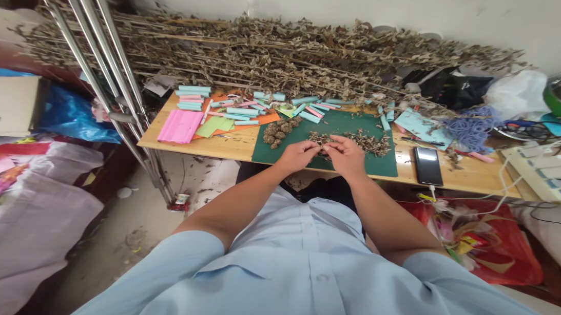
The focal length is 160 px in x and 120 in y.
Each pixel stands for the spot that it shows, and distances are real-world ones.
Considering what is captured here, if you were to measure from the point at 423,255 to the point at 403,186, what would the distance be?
125.8 centimetres

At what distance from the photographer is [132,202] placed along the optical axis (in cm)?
107.2

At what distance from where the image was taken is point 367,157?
1.679 ft

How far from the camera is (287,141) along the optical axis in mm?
506

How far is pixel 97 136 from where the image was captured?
0.726 meters

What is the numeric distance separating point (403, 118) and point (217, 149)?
0.632 meters

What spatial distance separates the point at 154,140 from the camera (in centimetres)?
48.7

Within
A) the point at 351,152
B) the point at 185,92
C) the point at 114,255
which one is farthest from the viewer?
the point at 114,255

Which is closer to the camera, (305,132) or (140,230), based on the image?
(305,132)

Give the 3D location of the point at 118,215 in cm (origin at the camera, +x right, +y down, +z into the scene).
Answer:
(-103.4, 48.8, 104.3)

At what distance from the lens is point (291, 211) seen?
1.414 feet

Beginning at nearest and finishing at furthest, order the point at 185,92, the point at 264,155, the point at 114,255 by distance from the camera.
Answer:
1. the point at 264,155
2. the point at 185,92
3. the point at 114,255

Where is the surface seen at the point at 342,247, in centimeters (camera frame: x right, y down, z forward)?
(10.9, 20.7, 28.4)

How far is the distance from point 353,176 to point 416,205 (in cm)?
60.8

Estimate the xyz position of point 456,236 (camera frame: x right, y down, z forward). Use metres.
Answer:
(0.867, 0.518, 0.802)

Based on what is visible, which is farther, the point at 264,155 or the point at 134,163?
the point at 134,163

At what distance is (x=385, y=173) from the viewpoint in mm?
498

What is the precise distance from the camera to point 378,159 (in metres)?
0.511

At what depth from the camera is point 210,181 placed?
3.737 ft

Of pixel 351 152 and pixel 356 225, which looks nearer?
pixel 351 152

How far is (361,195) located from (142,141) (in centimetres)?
63.5

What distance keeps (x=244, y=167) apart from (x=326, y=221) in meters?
0.398

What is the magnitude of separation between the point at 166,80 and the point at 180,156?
0.782m
